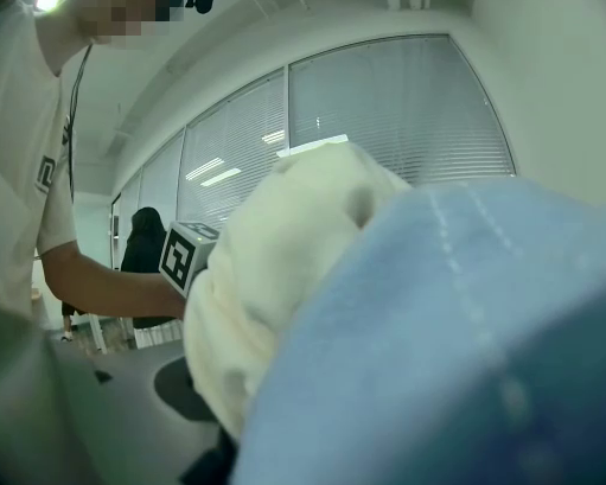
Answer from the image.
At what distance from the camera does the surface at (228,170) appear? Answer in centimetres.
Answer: Somewhere near 110.8 cm.
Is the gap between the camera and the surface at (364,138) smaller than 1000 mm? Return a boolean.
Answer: true
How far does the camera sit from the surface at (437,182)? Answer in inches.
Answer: It's roughly 25.2 in from the lens.
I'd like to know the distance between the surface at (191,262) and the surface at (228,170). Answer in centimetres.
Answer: I'd say 113.0 cm.
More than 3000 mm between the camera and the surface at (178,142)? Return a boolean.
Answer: false
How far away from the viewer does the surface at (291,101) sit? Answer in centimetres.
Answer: 93.1 cm from the camera.
